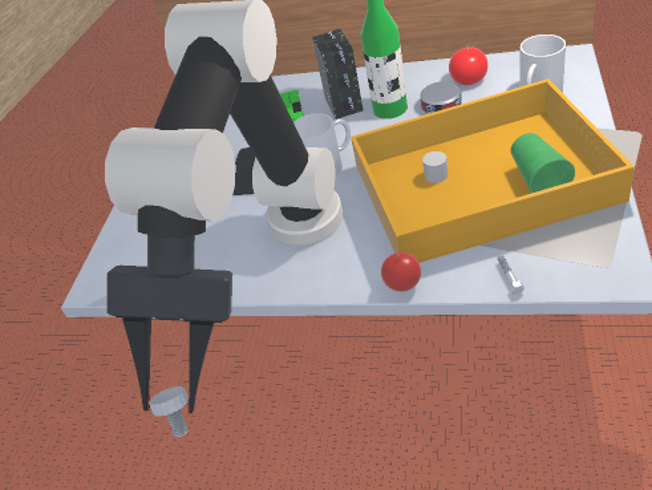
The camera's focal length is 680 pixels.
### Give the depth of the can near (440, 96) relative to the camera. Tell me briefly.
The scene depth at the can near (440, 96) is 56.4 inches.

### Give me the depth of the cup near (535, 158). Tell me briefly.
The cup near (535, 158) is at a depth of 46.2 inches.

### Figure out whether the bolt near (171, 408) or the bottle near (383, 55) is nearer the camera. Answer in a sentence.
Between the bolt near (171, 408) and the bottle near (383, 55), the nearer to the camera turns out to be the bolt.

